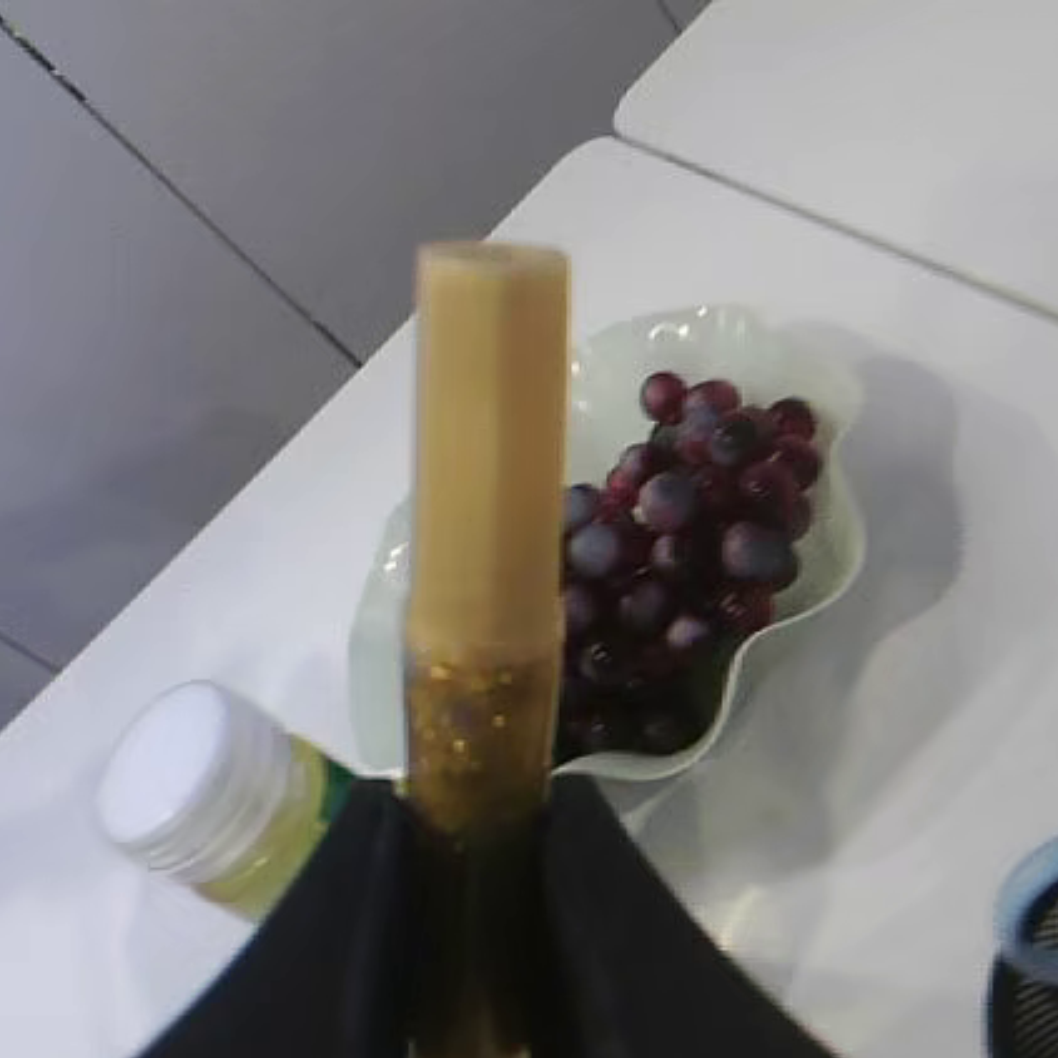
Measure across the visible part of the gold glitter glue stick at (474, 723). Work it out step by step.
Actual size ≈ 1.2 cm
Endpoints: (409, 722), (552, 725)
Apparent size = √((552 − 409)² + (725 − 722)²) = 143 px
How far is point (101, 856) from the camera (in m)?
0.641
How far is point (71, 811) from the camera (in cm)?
68.7
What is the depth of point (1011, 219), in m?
0.488
